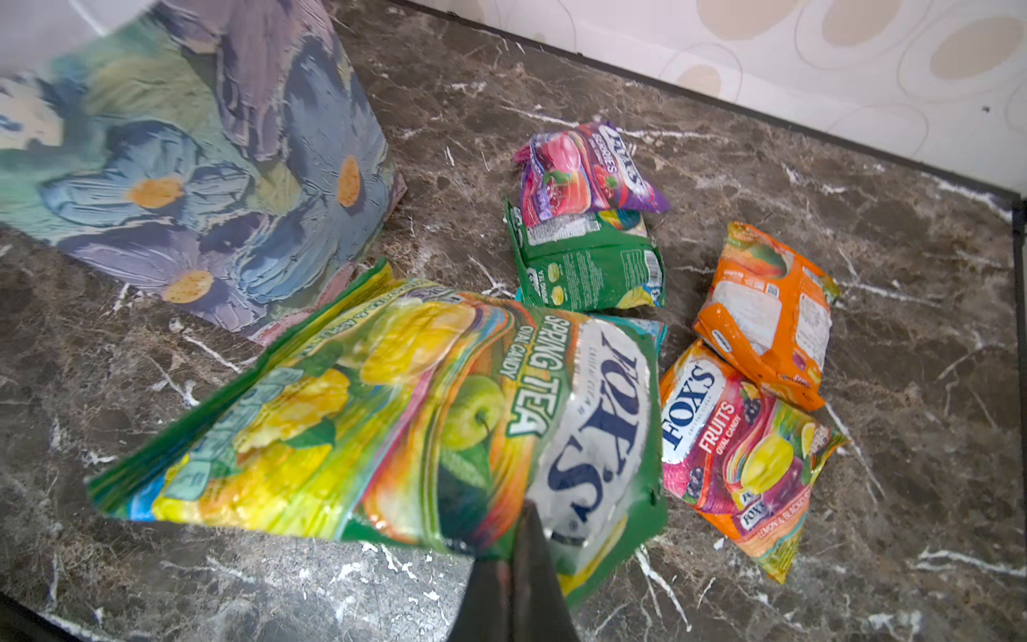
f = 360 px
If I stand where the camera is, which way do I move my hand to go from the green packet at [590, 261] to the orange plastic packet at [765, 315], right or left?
right
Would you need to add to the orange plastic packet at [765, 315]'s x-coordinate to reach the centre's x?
no
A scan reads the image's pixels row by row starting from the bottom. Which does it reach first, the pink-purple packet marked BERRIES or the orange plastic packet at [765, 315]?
the orange plastic packet
